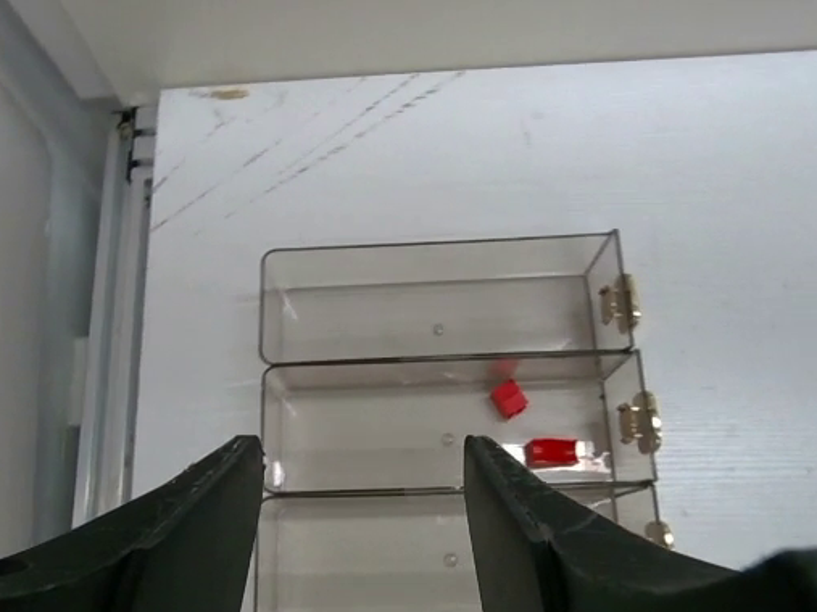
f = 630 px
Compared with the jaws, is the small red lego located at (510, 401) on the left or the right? right
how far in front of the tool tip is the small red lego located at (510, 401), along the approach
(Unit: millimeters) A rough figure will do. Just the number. 169
